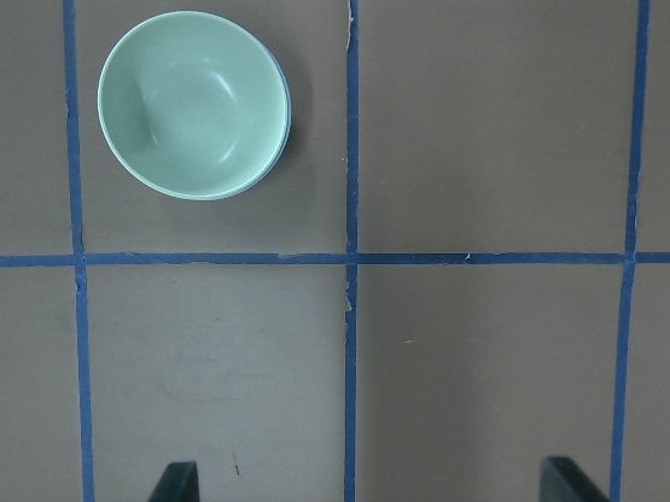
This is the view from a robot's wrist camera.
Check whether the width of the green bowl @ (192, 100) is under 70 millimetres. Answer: Nope.
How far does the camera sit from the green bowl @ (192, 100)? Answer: Looks like 18.3 inches.
